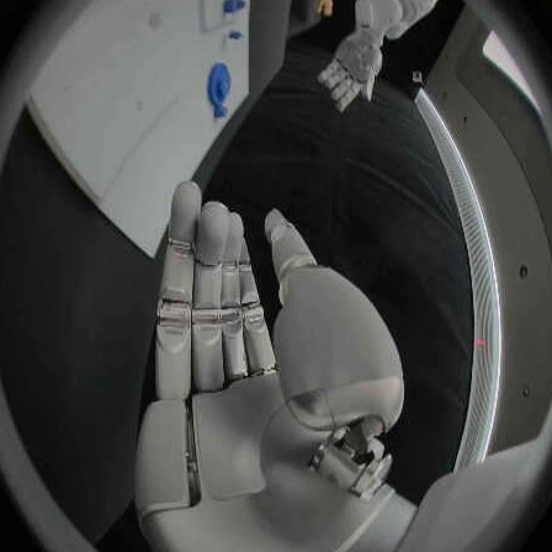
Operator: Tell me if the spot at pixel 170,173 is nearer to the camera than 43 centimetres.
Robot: yes
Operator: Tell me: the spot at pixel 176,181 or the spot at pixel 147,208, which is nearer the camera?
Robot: spot at pixel 147,208
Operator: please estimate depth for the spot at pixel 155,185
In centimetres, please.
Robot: 17.6
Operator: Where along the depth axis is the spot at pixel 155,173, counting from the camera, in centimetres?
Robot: 16.9
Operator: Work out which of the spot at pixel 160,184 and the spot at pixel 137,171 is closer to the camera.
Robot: spot at pixel 137,171
